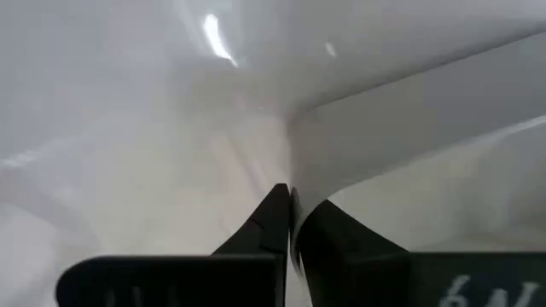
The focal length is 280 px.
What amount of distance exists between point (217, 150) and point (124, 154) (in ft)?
0.184

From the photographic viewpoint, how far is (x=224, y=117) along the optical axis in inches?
6.15

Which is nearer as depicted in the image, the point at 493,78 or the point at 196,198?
the point at 493,78

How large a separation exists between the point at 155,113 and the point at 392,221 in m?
0.159

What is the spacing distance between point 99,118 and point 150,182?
47 millimetres

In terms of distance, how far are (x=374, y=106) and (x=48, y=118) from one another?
17.8 centimetres

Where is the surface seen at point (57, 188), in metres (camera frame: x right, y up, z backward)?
(-0.135, -0.022, -0.173)

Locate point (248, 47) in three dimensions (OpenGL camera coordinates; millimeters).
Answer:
(-12, 54, -142)

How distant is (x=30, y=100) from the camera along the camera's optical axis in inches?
6.00

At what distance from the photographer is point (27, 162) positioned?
0.546 feet

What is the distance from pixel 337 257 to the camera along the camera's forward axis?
0.209 feet

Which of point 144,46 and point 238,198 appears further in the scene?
point 238,198

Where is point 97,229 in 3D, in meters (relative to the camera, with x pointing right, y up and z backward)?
(-0.117, -0.051, -0.185)

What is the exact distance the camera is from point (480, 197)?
0.570 feet

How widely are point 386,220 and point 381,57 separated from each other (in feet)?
0.331

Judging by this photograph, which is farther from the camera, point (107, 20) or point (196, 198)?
point (196, 198)

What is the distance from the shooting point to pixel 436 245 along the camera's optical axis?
18.7 cm

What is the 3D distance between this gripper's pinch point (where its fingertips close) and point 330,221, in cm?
3.3

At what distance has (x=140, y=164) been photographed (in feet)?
0.548

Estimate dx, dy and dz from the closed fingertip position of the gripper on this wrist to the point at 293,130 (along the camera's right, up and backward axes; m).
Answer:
(0.001, 0.031, -0.046)

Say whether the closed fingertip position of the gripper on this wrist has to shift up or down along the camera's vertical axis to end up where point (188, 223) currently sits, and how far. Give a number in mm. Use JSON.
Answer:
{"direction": "down", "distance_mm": 27}

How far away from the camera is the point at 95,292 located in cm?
3.6

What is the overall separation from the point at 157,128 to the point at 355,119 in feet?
0.354

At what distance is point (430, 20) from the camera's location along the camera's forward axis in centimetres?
13.8

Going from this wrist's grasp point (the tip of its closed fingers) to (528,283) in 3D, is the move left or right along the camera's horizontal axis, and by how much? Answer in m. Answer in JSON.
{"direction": "right", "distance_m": 0.025}
